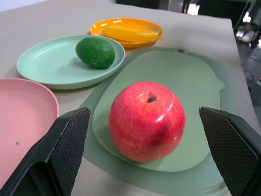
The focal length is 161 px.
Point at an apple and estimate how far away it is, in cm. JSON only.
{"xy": [146, 120], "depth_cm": 13.3}
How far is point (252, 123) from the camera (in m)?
0.217
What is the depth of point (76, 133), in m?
0.079
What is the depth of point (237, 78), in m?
0.300
